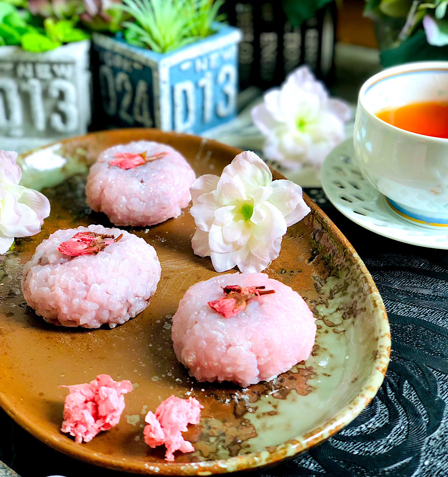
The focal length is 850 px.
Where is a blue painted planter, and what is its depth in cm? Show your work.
Location: (166, 84)
Edge pixels: (95, 88), (236, 79)
Apparent size = sqrt((236 - 95)^2 + (88 - 79)^2) = 141 px
Physical size: about 8.8 cm
Depth = focal length * physical size / apparent size = 850 * 8.8 / 141 = 53.0 cm
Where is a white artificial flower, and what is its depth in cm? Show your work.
Location: (244, 214)
Edge pixels: (211, 257), (271, 174)
Apparent size = sqrt((271 - 211)^2 + (257 - 174)^2) = 102 px
Physical size: about 4.6 cm
Depth = focal length * physical size / apparent size = 850 * 4.6 / 102 = 38.3 cm
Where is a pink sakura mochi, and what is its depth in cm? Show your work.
Location: (242, 331)
Edge pixels: (172, 336), (315, 327)
Apparent size = sqrt((315 - 172)^2 + (336 - 327)^2) = 143 px
Physical size: about 5.6 cm
Depth = focal length * physical size / apparent size = 850 * 5.6 / 143 = 33.3 cm
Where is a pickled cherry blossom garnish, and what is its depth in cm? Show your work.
Location: (236, 299)
Edge pixels: (211, 307), (274, 290)
Apparent size = sqrt((274 - 211)^2 + (307 - 290)^2) = 65 px
Physical size: about 2.6 cm
Depth = focal length * physical size / apparent size = 850 * 2.6 / 65 = 34.0 cm
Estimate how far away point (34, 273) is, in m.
0.363
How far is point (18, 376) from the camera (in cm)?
33.8
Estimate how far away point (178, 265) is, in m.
0.395
